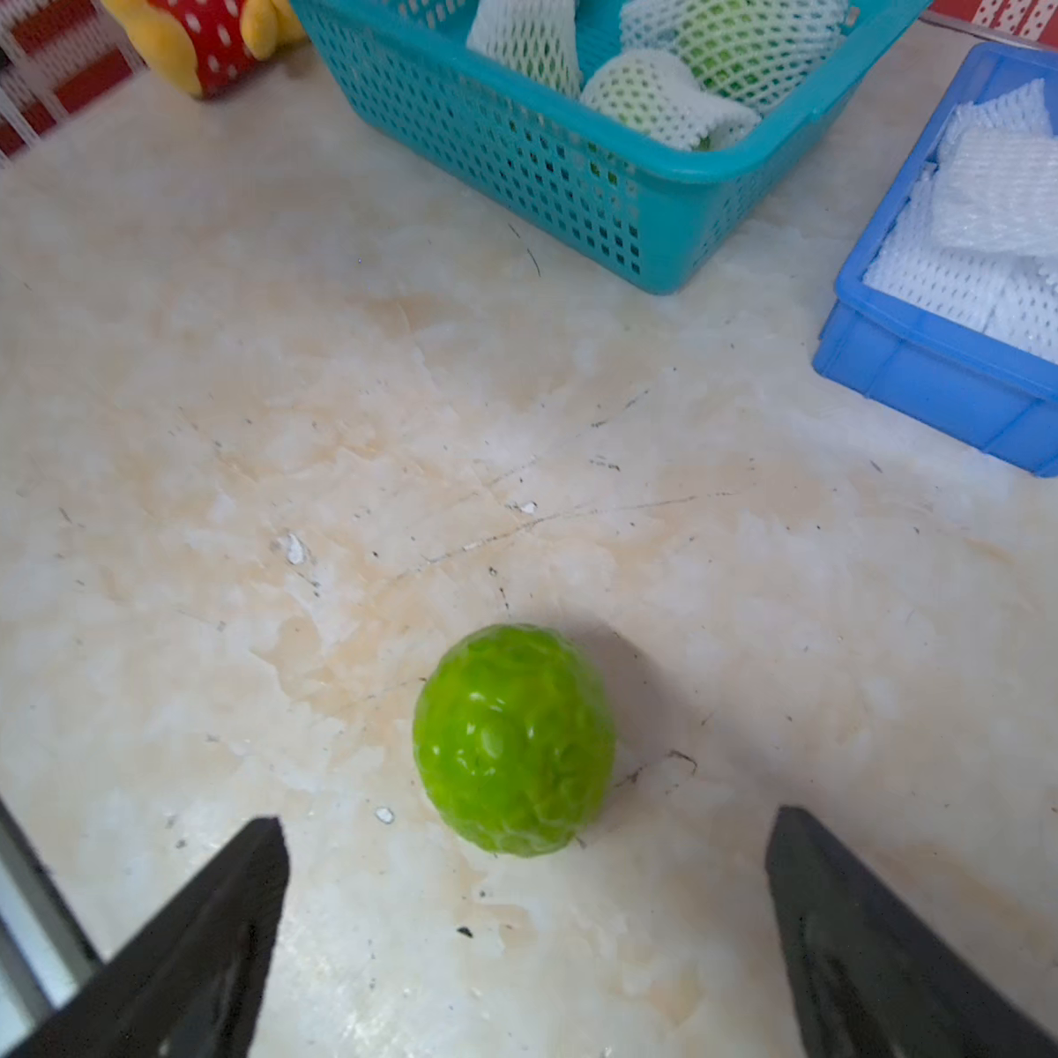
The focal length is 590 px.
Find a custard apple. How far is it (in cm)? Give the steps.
Position in the image: (516, 737)
Endpoints: (413, 740), (615, 740)
Apparent span = 615 − 413 = 202 px
Actual span ≈ 7.3 cm
Distance = focal length × actual span / apparent span = 590 × 7.3 / 202 = 21.3 cm
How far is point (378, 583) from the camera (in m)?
0.288
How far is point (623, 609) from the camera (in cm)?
27.3
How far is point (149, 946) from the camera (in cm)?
7.0
